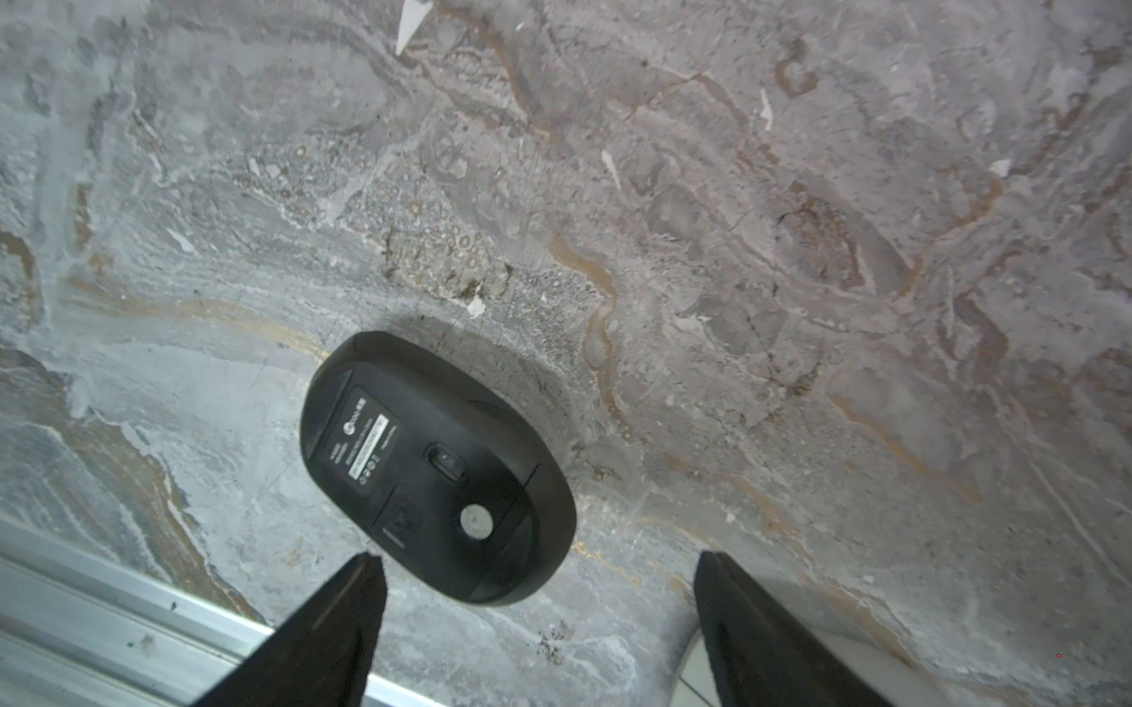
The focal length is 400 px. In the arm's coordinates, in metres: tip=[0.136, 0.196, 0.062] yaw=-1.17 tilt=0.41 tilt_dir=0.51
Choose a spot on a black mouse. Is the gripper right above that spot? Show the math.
Black mouse: pixel (434, 465)
Going straight down, the gripper lands at: (549, 530)
Error right in the image ≈ -0.035 m
Error up in the image ≈ 0.016 m
Image right, in the arm's axes = (cos(yaw), sin(yaw)) = (cos(-1.17), sin(-1.17)) = (0.390, -0.921)
Image up, in the arm's axes = (-sin(yaw), cos(yaw)) = (0.921, 0.390)
Move = error right · image right + error up · image up = -0.035 · (0.390, -0.921) + 0.016 · (0.921, 0.390) = (0.001, 0.038) m
Goal = tip + move = (0.136, 0.196) + (0.001, 0.038) = (0.137, 0.234) m
Length of the move = √(0.001² + 0.038²) = 0.038 m
Lined up (within 0.02 m)? 0.038 ≥ 0.02, so no
